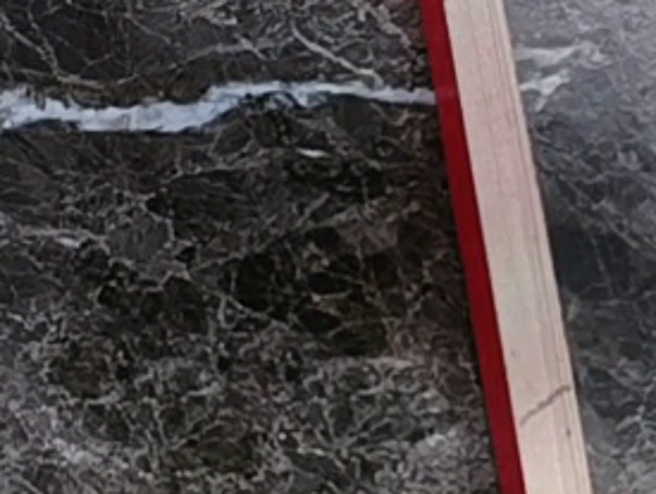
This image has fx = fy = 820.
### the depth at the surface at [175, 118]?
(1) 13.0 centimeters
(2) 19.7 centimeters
(2)

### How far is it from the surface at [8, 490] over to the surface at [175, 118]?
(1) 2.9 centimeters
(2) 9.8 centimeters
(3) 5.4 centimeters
(2)

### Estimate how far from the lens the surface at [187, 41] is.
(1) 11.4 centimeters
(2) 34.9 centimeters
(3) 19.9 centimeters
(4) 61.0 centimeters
(3)

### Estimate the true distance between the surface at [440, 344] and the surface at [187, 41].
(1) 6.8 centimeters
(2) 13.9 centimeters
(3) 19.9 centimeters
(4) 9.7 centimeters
(4)

